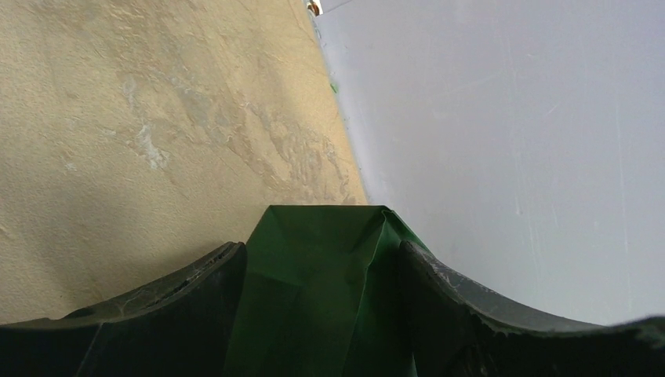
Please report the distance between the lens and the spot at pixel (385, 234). 140mm
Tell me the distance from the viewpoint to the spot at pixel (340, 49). 259mm
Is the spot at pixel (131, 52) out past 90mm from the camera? yes
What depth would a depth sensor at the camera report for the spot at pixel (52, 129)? 117mm
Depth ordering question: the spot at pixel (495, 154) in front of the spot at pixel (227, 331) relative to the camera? no
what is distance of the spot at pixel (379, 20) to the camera 233mm
